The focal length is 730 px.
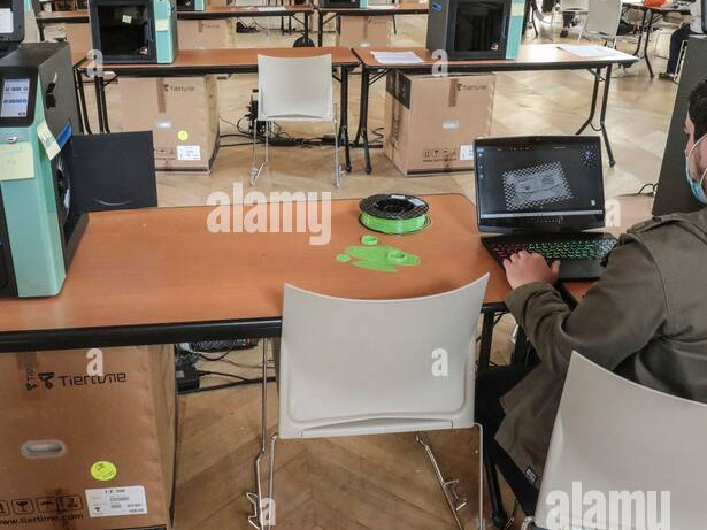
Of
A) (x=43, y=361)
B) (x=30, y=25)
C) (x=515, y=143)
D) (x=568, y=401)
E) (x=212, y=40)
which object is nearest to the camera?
(x=568, y=401)

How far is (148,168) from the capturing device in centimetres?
211

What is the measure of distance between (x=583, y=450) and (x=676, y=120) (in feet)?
2.94

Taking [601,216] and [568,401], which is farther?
[601,216]

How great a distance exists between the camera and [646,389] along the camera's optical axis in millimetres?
1150

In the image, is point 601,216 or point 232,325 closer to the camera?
point 232,325

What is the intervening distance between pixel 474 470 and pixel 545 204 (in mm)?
813

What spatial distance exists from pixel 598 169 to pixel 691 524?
88 centimetres

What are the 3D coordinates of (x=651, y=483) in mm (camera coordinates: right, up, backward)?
(498, -373, -1313)

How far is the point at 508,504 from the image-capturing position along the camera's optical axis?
6.81 feet

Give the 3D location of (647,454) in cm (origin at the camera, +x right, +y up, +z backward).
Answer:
(47, -31, -126)

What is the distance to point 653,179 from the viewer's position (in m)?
4.68

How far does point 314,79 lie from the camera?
13.5 feet

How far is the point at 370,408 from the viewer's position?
5.36 ft

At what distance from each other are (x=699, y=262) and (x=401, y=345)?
1.85 feet

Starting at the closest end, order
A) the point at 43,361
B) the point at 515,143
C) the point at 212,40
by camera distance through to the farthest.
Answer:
the point at 43,361
the point at 515,143
the point at 212,40

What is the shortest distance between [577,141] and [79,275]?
126cm

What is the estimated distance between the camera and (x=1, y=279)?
1418mm

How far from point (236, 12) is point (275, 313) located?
5579 millimetres

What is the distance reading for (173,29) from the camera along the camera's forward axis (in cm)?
439

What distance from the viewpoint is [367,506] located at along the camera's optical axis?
6.66 feet

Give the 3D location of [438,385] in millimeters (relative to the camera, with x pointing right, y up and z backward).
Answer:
(177, -264, -1626)

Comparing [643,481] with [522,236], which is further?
[522,236]
